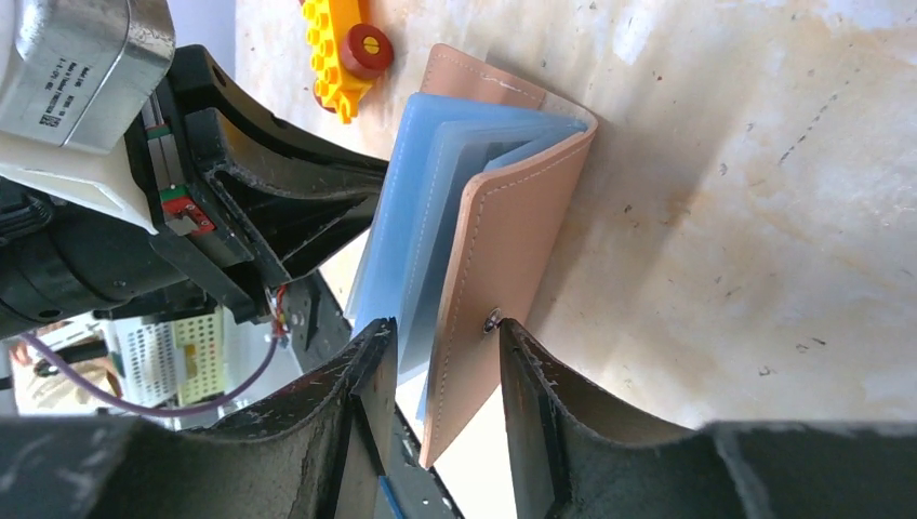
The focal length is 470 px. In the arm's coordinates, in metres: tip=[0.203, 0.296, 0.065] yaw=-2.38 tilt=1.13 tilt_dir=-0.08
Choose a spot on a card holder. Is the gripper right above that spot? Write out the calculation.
Card holder: pixel (514, 204)
Where the gripper would land: (446, 327)
Offset right in the picture ≈ 0.025 m
Offset up in the picture ≈ 0.038 m
Picture right, in the arm's axes = (cos(yaw), sin(yaw)) = (cos(-2.38), sin(-2.38)) = (-0.724, -0.690)
Picture up, in the arm's axes = (-sin(yaw), cos(yaw)) = (0.690, -0.724)
Move = offset right × picture right + offset up × picture up = 0.025 × (-0.724, -0.690) + 0.038 × (0.690, -0.724) = (0.008, -0.045) m
New position = tip + move = (0.203, 0.296) + (0.008, -0.045) = (0.211, 0.251) m
Length of the move = √(0.008² + (-0.045)²) = 0.046 m
Lined up (within 0.02 m)? 0.046 ≥ 0.02, so no
